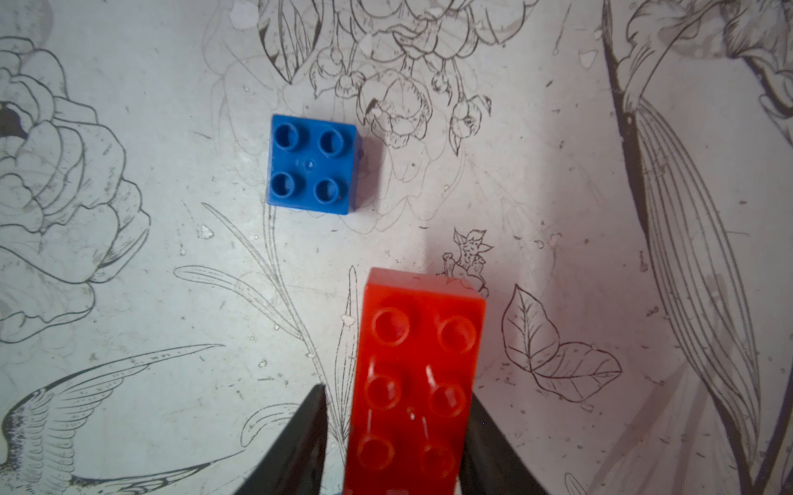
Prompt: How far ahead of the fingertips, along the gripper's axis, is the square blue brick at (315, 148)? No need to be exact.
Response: 4 centimetres

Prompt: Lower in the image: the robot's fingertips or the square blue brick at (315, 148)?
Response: the robot's fingertips

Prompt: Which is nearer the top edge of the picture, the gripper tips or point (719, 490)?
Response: the gripper tips

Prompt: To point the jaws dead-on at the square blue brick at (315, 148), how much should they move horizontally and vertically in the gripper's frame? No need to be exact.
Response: left 3 centimetres; up 7 centimetres

